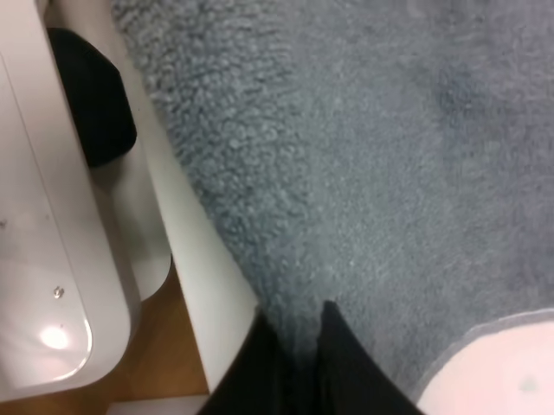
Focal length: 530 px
Depth to the spot at 2,245, please.
=> Around 0.235 meters
